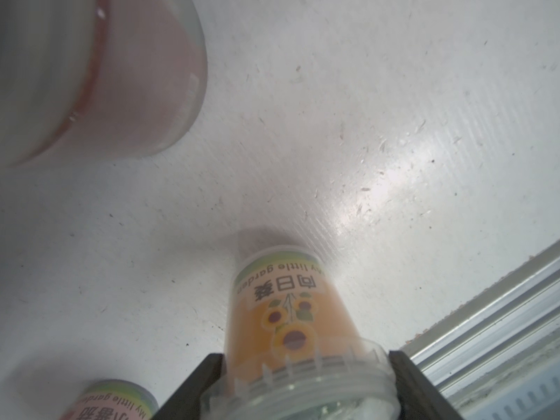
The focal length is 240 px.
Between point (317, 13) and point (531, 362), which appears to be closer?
point (317, 13)

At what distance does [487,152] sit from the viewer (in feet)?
0.417

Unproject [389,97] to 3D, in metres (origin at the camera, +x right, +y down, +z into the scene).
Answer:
(0.056, -0.053, 0.119)

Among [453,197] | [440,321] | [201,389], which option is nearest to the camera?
[201,389]

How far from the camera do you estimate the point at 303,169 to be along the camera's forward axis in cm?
12.7

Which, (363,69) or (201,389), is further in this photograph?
(363,69)

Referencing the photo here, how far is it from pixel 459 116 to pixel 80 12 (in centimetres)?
15.2

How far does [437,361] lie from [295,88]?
203mm

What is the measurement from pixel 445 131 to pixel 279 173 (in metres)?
0.091

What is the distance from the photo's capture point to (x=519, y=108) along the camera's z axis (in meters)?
0.122

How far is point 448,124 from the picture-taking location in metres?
0.123

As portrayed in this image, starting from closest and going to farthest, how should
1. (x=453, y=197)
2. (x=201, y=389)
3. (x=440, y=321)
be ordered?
(x=201, y=389) → (x=453, y=197) → (x=440, y=321)

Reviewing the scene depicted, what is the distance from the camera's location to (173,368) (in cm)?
15.8

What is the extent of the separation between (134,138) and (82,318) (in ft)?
0.412

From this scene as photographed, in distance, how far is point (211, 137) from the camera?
0.122 metres

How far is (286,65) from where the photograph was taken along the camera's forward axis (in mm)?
114

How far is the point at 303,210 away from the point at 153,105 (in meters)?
0.082

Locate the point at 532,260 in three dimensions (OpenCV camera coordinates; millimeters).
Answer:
(171, 31, 146)

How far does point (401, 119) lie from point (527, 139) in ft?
0.249

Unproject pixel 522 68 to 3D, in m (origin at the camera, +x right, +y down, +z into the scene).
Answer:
(0.123, -0.068, 0.117)

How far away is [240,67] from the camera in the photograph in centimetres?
11.4

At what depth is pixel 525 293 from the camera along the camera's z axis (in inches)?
5.97

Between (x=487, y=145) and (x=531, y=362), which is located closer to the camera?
(x=487, y=145)
